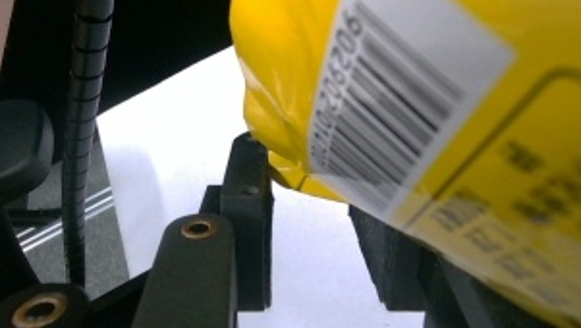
- more distant of the spot at pixel (338, 261) / the spot at pixel (172, 170): The spot at pixel (172, 170)
- more distant of the spot at pixel (20, 313) / the spot at pixel (39, 259): The spot at pixel (39, 259)
- more distant of the spot at pixel (33, 220) / the spot at pixel (153, 197): The spot at pixel (33, 220)
- distance from the spot at pixel (20, 313) to the spot at pixel (39, 259): 1.285 m
- the spot at pixel (284, 213) depth estimate: 0.268 m
